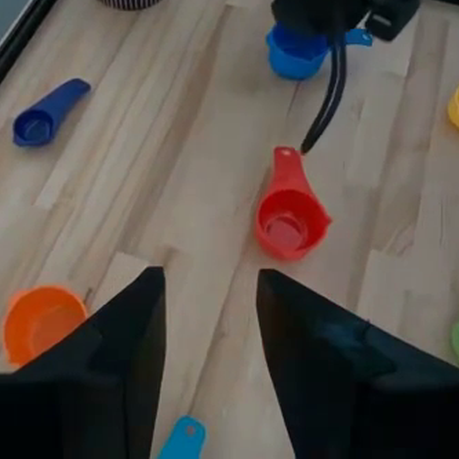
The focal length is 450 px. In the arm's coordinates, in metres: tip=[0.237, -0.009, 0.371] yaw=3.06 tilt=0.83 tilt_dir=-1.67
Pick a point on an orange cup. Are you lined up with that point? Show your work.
Orange cup: at (46, 313)
Going straight down, the gripper lands at: (179, 410)
Error right in the picture ~ -0.139 m
Error up in the picture ~ 0.089 m
Picture right, in the arm's axes = (cos(yaw), sin(yaw)) = (cos(3.06), sin(3.06)) = (-0.997, 0.082)
Picture up, in the arm's axes = (-sin(yaw), cos(yaw)) = (-0.082, -0.997)
Move = error right * picture right + error up * picture up = -0.139 * (-0.997, 0.082) + 0.089 * (-0.082, -0.997) = (0.131, -0.100) m
Target = tip + move = (0.237, -0.009) + (0.131, -0.100) = (0.368, -0.109) m
Distance to move = sqrt(0.131**2 + (-0.100)**2) = 0.165 m
Lined up (within 0.02 m)? 0.165 >= 0.02, so no
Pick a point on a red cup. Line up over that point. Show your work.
Red cup: at (294, 219)
Going straight down, the gripper lands at: (179, 410)
Error right in the picture ~ 0.131 m
Error up in the picture ~ 0.198 m
Picture right, in the arm's axes = (cos(yaw), sin(yaw)) = (cos(3.06), sin(3.06)) = (-0.997, 0.082)
Picture up, in the arm's axes = (-sin(yaw), cos(yaw)) = (-0.082, -0.997)
Move = error right * picture right + error up * picture up = 0.131 * (-0.997, 0.082) + 0.198 * (-0.082, -0.997) = (-0.147, -0.187) m
Target = tip + move = (0.237, -0.009) + (-0.147, -0.187) = (0.090, -0.196) m
Distance to move = sqrt((-0.147)**2 + (-0.187)**2) = 0.238 m
Lined up before moving (within 0.02 m)? 0.238 >= 0.02, so no
